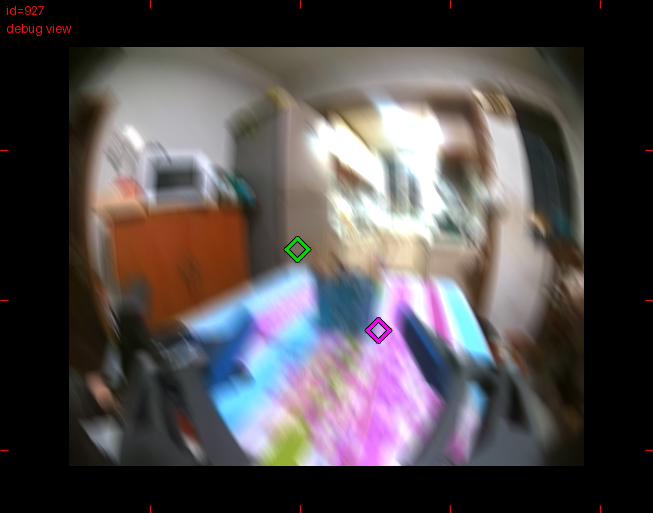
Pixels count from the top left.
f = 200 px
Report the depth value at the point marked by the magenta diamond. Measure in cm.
roughly 43.8cm
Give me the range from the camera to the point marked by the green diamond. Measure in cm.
roughly 119.4cm
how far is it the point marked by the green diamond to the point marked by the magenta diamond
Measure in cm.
roughly 84.7cm
